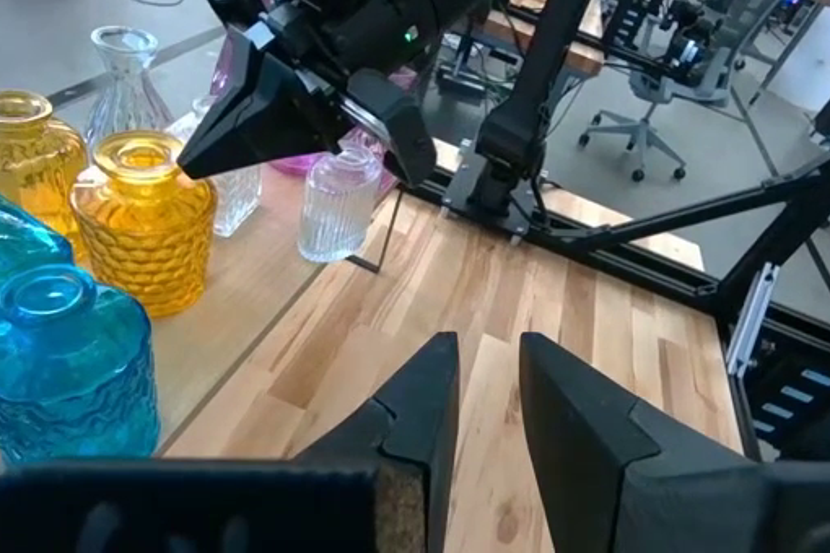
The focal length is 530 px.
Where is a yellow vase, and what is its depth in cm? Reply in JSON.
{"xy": [142, 209], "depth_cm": 27.4}
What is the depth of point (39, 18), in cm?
245.2
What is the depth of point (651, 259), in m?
0.78
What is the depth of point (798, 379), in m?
0.77
